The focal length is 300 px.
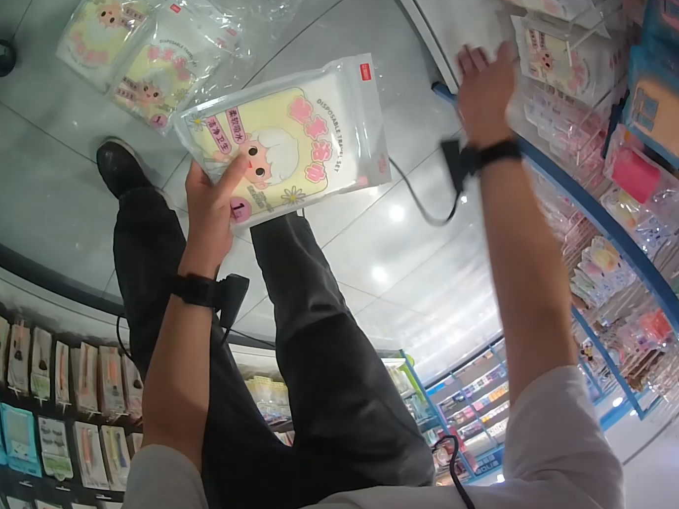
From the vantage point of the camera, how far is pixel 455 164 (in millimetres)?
333

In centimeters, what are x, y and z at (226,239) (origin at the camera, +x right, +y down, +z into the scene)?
(-14.5, -1.7, 37.0)

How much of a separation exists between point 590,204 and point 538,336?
1.301ft

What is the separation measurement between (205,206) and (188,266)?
7.7cm

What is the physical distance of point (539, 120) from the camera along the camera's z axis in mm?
590

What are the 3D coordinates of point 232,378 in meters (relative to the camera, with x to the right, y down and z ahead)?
(-0.189, 0.220, 0.481)

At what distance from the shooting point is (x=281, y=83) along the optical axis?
0.311 m

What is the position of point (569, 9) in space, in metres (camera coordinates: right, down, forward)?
(0.362, -0.378, 0.249)

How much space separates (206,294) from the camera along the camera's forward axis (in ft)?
1.156

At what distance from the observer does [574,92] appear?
1.487 ft

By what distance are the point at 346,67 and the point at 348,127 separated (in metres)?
0.078

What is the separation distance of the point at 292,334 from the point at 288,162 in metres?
0.300

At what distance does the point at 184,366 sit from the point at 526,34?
0.865m

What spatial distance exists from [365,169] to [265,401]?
1239mm

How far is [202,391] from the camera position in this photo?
1.127 feet

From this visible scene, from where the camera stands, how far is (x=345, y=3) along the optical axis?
508 mm

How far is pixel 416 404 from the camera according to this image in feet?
8.576

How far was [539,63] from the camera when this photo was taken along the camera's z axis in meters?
0.474
